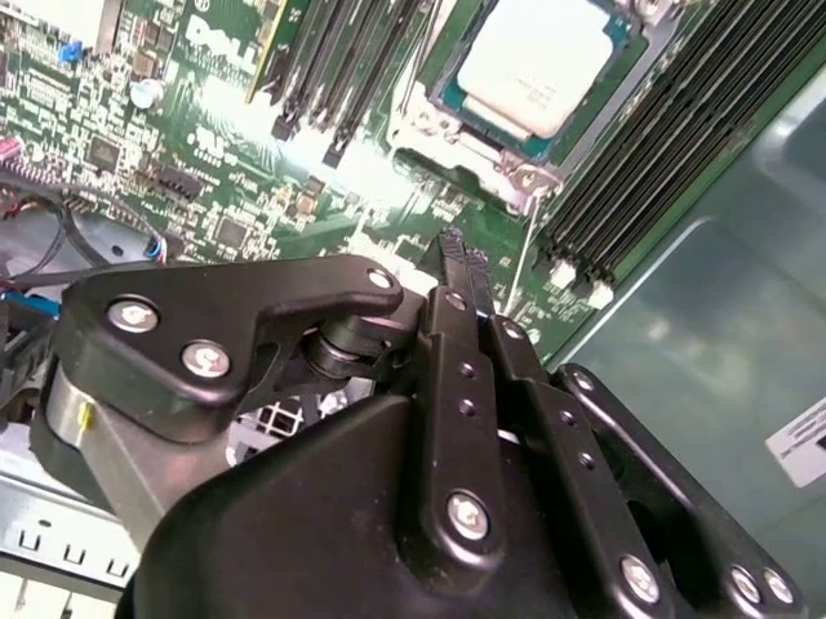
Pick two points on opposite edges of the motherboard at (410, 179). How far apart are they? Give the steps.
Physical span ≈ 28.0 cm
Edge pixels: (25, 179), (707, 179)
Span in pixels = 707 − 25 = 682 px
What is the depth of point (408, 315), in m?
0.12
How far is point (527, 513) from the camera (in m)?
0.08
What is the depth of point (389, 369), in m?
0.11
